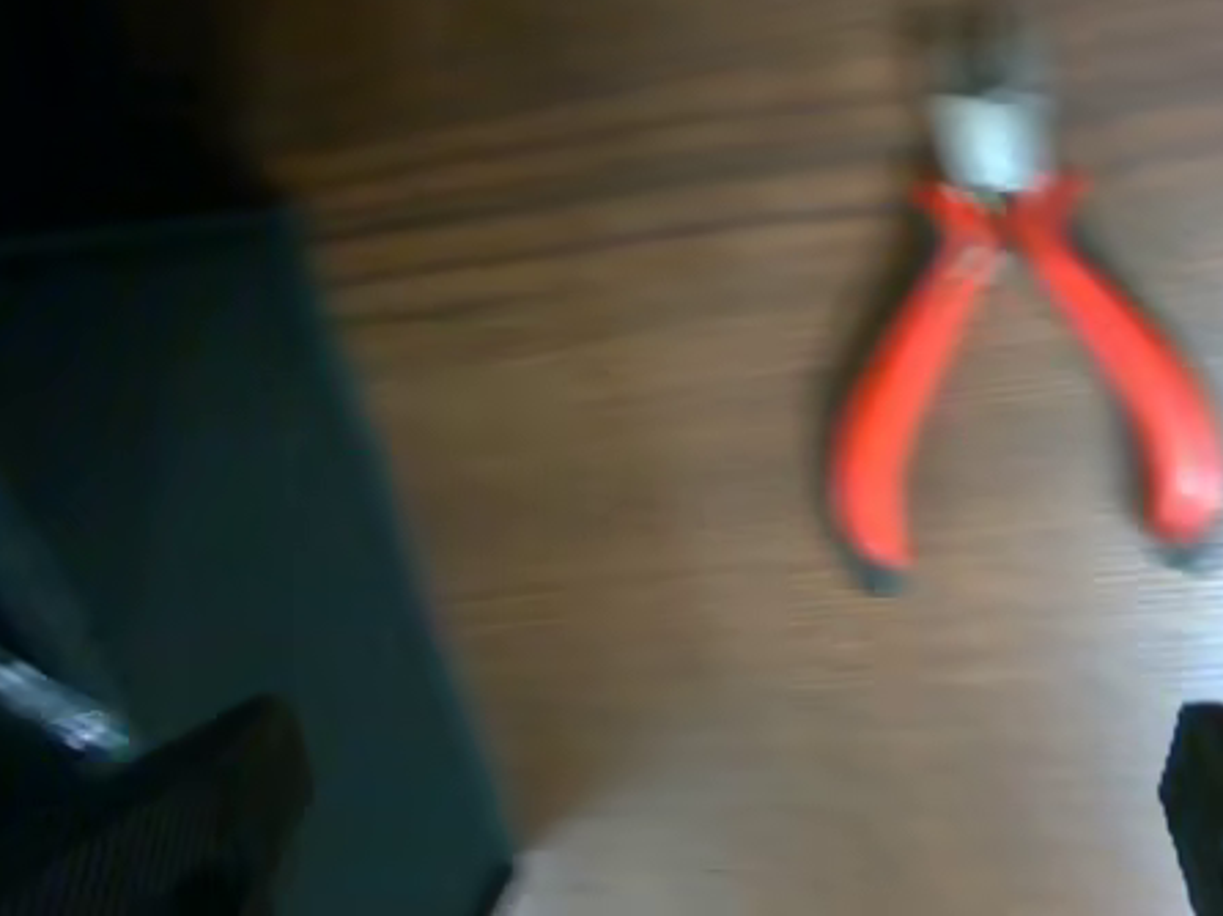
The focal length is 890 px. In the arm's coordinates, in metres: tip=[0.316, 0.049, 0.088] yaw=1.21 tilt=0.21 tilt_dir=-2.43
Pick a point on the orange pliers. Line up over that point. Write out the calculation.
Orange pliers: pixel (996, 201)
Spot straight below the gripper: (825, 437)
Error right in the image ~ 0.029 m
Error up in the image ~ 0.050 m
Image right, in the arm's axes = (cos(yaw), sin(yaw)) = (cos(1.21), sin(1.21)) = (0.353, 0.936)
Image up, in the arm's axes = (-sin(yaw), cos(yaw)) = (-0.936, 0.353)
Move = error right * image right + error up * image up = 0.029 * (0.353, 0.936) + 0.050 * (-0.936, 0.353) = (-0.037, 0.045) m
Goal = tip + move = (0.316, 0.049) + (-0.037, 0.045) = (0.279, 0.094) m
Distance to move = sqrt((-0.037)**2 + 0.045**2) = 0.058 m
Already lined up (within 0.02 m)? 0.058 >= 0.02, so no
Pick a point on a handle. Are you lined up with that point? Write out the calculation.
Handle: pixel (892, 393)
Spot straight below the gripper: (825, 437)
Error right in the image ~ 0.014 m
Error up in the image ~ 0.015 m
Image right, in the arm's axes = (cos(yaw), sin(yaw)) = (cos(1.21), sin(1.21)) = (0.353, 0.936)
Image up, in the arm's axes = (-sin(yaw), cos(yaw)) = (-0.936, 0.353)
Move = error right * image right + error up * image up = 0.014 * (0.353, 0.936) + 0.015 * (-0.936, 0.353) = (-0.009, 0.018) m
Goal = tip + move = (0.316, 0.049) + (-0.009, 0.018) = (0.307, 0.067) m
Distance to move = sqrt((-0.009)**2 + 0.018**2) = 0.02012 m
Lined up (within 0.02 m)? 0.02012 >= 0.02, so no
